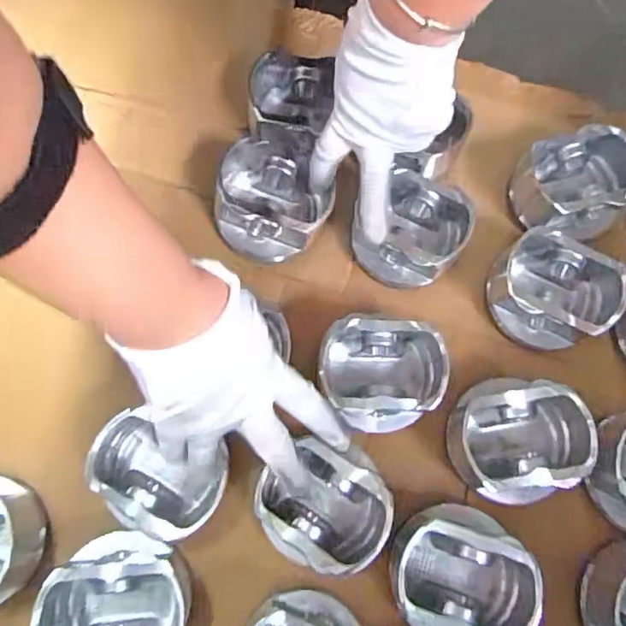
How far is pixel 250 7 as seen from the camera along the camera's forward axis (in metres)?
0.562

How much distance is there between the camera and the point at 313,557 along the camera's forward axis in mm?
384

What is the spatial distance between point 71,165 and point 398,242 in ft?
0.921

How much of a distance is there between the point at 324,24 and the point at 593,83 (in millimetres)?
272

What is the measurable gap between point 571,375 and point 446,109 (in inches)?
9.72

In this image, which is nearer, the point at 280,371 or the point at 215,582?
the point at 280,371

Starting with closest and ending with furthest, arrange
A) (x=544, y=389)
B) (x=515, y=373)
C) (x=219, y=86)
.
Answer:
(x=544, y=389) → (x=515, y=373) → (x=219, y=86)

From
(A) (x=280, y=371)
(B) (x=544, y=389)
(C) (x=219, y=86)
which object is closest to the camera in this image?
(A) (x=280, y=371)

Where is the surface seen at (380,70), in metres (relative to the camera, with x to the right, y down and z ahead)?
(0.043, -0.152, 0.351)

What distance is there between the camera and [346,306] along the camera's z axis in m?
0.512

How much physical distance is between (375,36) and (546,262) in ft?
0.786

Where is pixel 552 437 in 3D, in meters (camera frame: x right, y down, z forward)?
(0.191, 0.099, 0.446)

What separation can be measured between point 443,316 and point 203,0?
40.2 cm

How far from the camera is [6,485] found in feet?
1.400

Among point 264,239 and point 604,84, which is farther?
point 604,84

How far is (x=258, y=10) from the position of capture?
22.09 inches

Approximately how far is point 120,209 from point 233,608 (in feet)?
1.114

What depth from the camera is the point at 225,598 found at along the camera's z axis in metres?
0.438

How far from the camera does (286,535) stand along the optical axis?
0.387 meters

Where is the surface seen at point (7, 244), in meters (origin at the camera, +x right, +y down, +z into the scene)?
(-0.127, -0.029, 0.232)

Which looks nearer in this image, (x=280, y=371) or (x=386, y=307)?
(x=280, y=371)

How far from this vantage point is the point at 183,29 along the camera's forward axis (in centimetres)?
56.2

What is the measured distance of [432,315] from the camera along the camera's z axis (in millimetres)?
491
